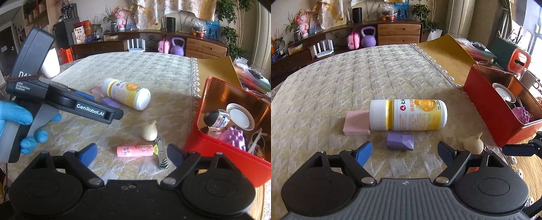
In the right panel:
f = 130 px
The camera's distance to the open red tin at (496, 118) comes out to 7.1in.
The purple block at (399, 141) is approximately 0.9in in width.
The z-distance from the camera to the quilted counter at (355, 76) is 11.6in.
In this image, the depth of the pink block at (356, 122) is roughly 7.3in.
Lengthwise, the purple block at (399, 141) comes in at around 1.5in.
